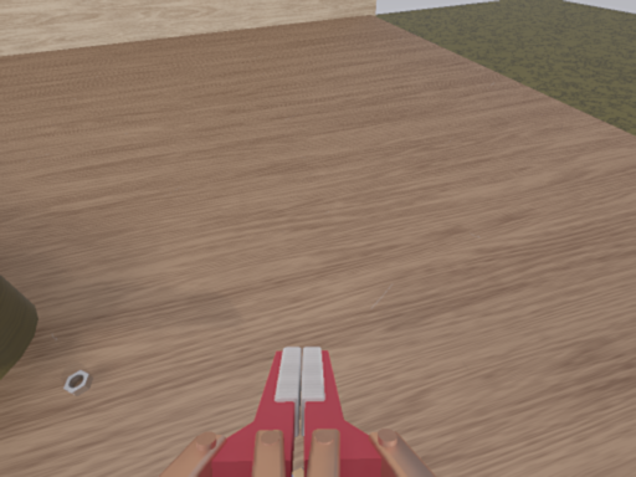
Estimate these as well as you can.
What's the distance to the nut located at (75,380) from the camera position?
16.3 cm.
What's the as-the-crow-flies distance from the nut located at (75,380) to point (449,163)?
30.6 cm.
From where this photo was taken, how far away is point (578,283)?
19.4 cm.
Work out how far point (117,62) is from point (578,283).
72.9 cm.
